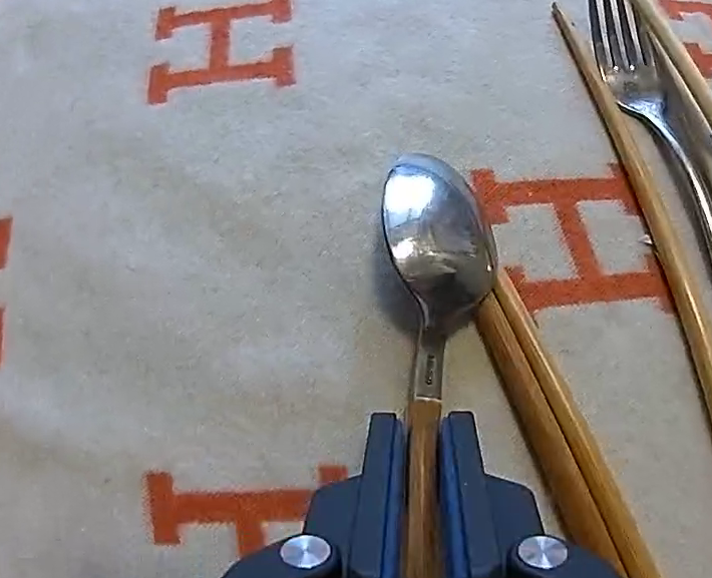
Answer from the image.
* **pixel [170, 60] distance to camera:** 177 mm
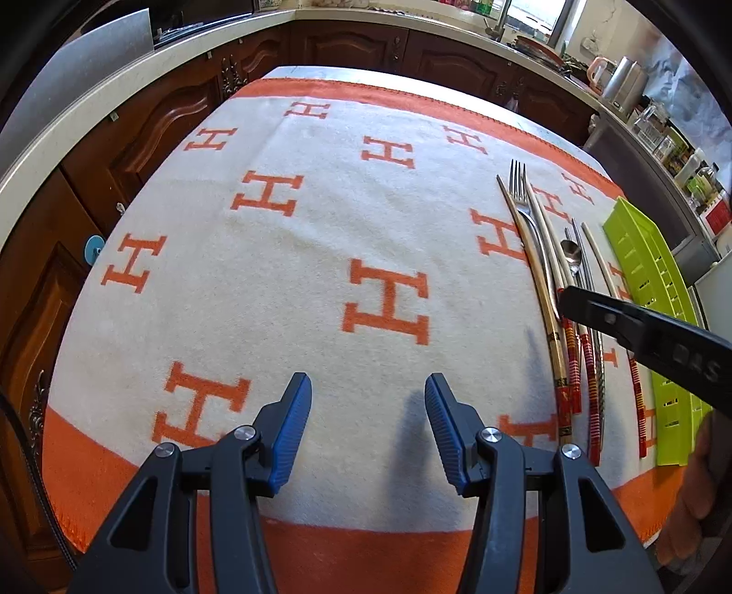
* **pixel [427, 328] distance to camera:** 148 mm
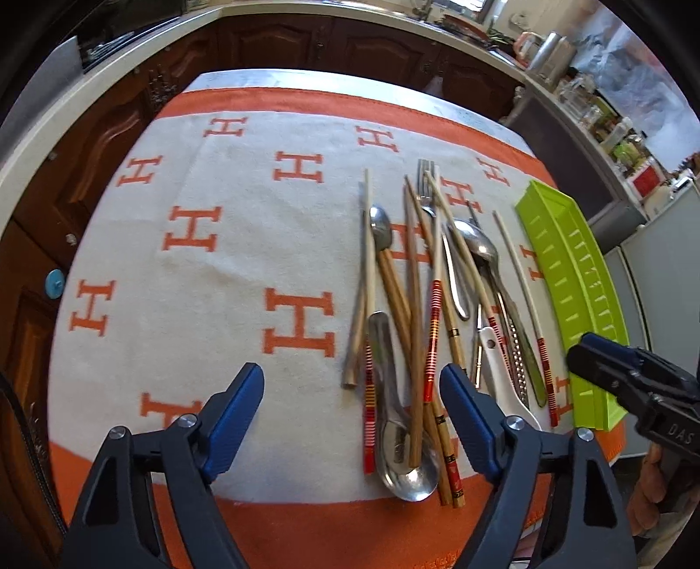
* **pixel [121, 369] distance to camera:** 131 mm
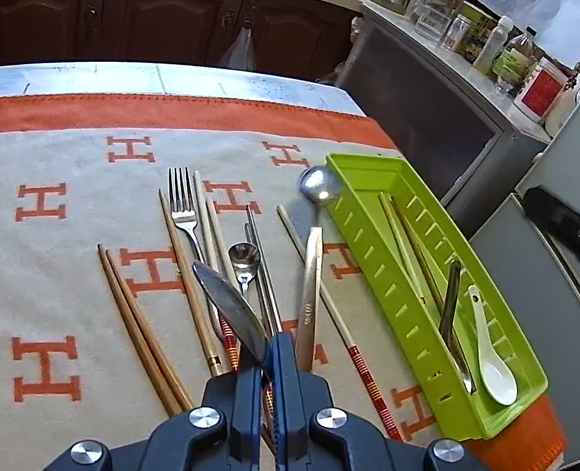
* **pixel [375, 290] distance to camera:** 326 mm
